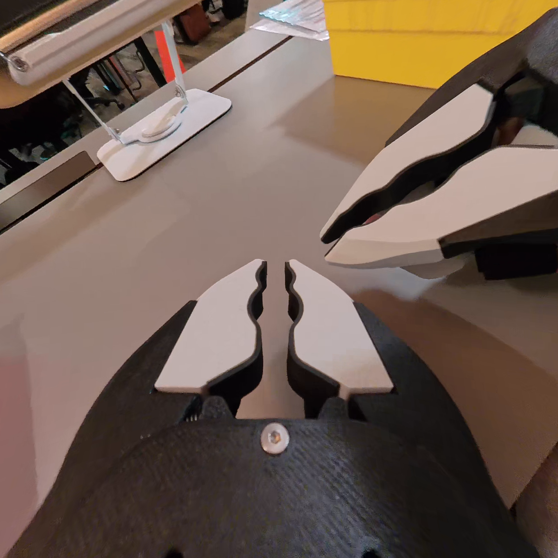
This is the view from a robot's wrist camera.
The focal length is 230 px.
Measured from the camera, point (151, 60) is 58.5 inches away.
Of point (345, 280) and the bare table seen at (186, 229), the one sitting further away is the bare table seen at (186, 229).
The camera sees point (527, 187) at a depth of 3.1 inches.
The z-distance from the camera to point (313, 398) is 2.9 inches.
